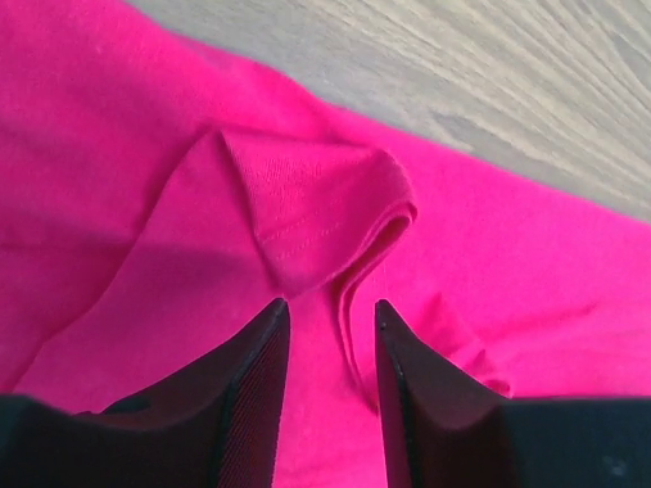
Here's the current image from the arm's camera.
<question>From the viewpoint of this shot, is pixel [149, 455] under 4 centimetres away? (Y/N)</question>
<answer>N</answer>
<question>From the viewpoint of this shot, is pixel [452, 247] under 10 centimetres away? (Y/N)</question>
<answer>N</answer>
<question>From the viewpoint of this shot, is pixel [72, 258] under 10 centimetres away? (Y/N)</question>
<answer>N</answer>
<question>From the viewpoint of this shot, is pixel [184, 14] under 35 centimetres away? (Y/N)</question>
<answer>Y</answer>
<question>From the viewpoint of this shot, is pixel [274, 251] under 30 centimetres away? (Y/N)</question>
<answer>Y</answer>
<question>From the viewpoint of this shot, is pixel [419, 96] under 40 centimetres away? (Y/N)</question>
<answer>Y</answer>
